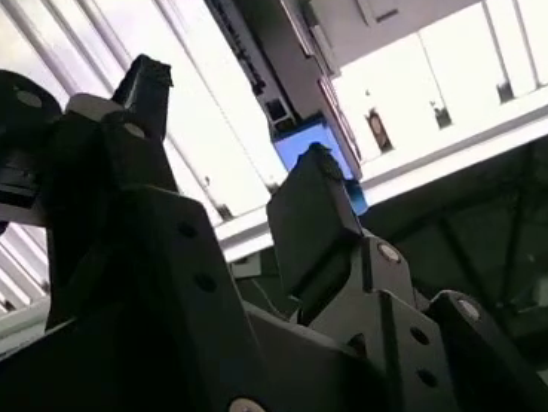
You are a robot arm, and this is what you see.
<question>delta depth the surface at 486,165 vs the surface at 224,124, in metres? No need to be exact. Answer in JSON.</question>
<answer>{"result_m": 1.04}</answer>
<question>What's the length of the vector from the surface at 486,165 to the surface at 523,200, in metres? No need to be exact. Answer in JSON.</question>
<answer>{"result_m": 0.15}</answer>
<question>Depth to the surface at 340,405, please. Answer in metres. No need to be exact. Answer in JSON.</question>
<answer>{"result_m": 0.08}</answer>
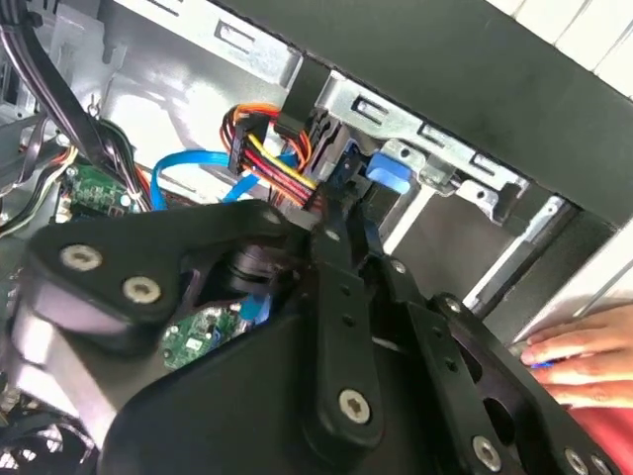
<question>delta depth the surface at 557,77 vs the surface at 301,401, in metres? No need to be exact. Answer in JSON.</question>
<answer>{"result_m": 0.05}</answer>
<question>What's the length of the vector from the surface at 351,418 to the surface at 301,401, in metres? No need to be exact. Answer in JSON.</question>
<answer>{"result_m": 0.01}</answer>
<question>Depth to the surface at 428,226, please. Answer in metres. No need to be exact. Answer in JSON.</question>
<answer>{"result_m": 0.27}</answer>
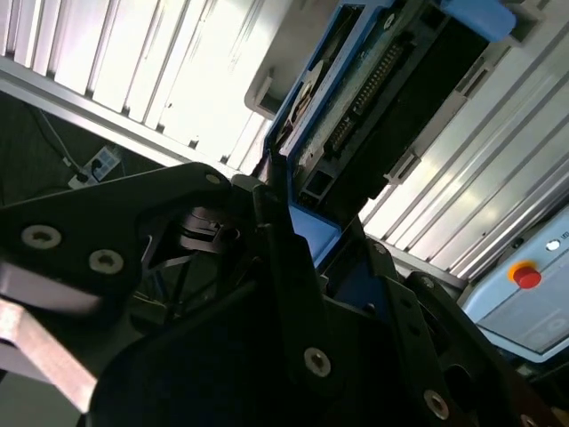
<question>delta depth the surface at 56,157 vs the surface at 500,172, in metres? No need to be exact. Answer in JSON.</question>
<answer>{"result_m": 0.85}</answer>
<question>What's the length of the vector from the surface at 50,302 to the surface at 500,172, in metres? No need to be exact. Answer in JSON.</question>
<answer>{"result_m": 0.49}</answer>
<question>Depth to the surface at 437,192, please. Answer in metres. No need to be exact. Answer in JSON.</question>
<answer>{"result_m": 0.45}</answer>
